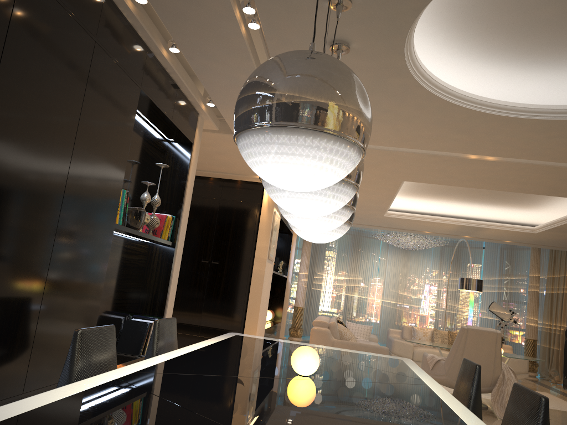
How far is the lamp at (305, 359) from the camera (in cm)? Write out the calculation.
Opposite edges: (305, 345), (305, 376)
Actual span ≈ 13.4 cm
Apparent span = 376 - 345 = 31 px
Focal length ≈ 490 px
Depth = focal length · actual span / apparent span = 490 · 13.4 / 31 = 211.8 cm
